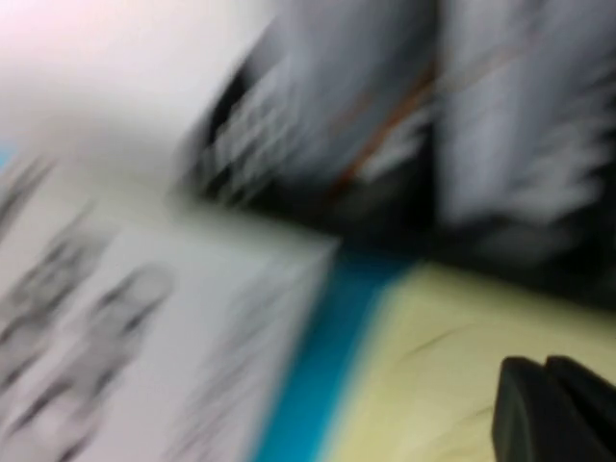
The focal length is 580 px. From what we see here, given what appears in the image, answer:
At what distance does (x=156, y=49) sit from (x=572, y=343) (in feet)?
1.03

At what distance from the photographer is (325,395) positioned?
193 mm

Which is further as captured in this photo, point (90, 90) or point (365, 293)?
point (90, 90)

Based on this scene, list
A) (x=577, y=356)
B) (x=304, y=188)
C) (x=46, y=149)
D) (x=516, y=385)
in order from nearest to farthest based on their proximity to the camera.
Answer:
(x=516, y=385) → (x=577, y=356) → (x=304, y=188) → (x=46, y=149)

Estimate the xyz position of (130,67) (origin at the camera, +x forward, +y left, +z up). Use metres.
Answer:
(0.385, 0.115, 0.115)

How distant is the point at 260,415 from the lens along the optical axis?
0.19 meters

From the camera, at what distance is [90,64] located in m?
0.39

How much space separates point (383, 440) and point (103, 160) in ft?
0.82

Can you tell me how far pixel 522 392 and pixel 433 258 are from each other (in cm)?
11.0

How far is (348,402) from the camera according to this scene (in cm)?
19.1

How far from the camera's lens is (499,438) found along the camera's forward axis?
0.12 m

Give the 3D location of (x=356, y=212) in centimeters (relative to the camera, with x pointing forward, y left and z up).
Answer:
(22.6, -2.0, 1.2)

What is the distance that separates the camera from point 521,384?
0.10 meters

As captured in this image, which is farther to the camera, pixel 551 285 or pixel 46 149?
pixel 46 149

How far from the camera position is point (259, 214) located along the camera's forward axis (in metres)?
0.23

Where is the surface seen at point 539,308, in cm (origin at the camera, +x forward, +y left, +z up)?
(19.7, -7.8, -2.2)

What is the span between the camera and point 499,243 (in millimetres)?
216

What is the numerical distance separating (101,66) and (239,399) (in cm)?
27.9

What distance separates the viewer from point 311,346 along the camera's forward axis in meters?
0.20

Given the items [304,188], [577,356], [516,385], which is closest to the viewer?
[516,385]

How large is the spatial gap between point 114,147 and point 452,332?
247 mm

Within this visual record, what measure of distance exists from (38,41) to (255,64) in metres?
0.24
